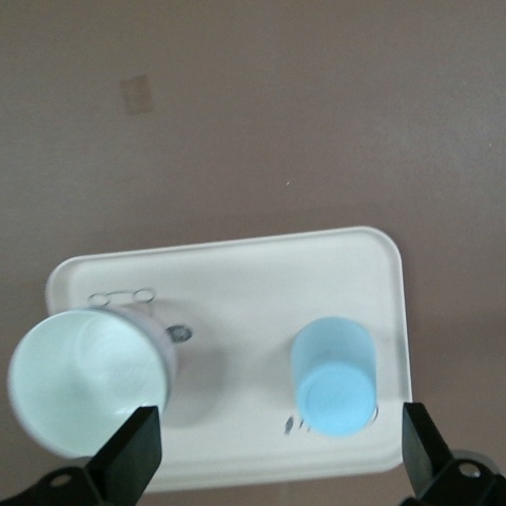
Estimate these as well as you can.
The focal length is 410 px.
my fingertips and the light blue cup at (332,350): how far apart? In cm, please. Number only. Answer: 13.6
